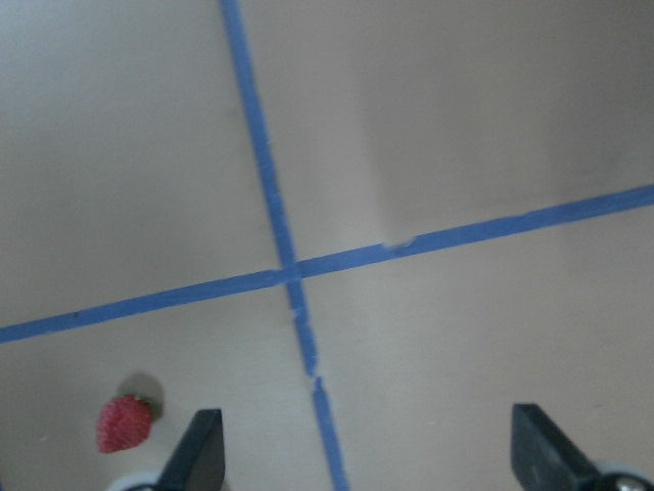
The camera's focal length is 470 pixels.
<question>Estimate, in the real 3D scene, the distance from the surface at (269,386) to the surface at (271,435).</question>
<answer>3.2 centimeters</answer>
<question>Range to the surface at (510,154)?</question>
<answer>24.3 centimeters</answer>
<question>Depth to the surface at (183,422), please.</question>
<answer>29.4 centimeters</answer>
